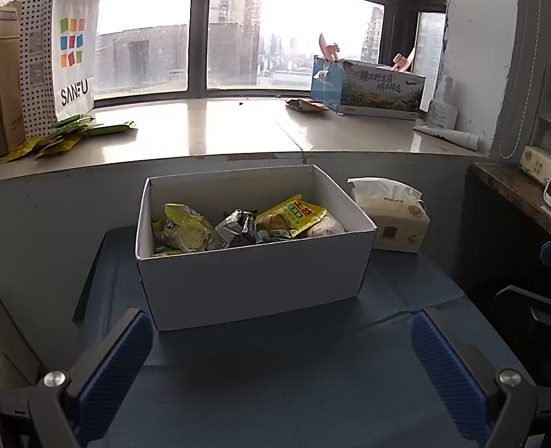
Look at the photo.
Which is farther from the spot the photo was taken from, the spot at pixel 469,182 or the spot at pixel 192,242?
The spot at pixel 469,182

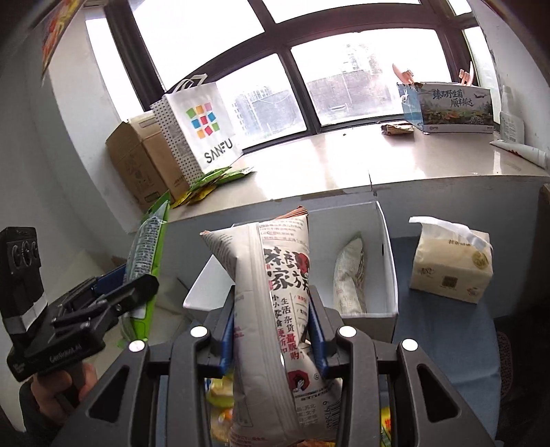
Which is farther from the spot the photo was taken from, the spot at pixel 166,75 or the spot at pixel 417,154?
The spot at pixel 166,75

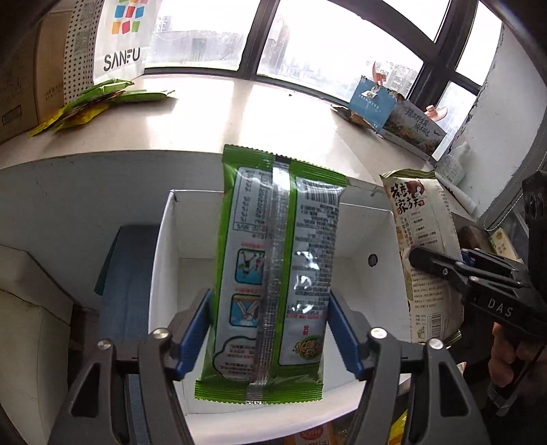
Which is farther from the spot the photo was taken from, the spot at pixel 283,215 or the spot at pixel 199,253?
The spot at pixel 199,253

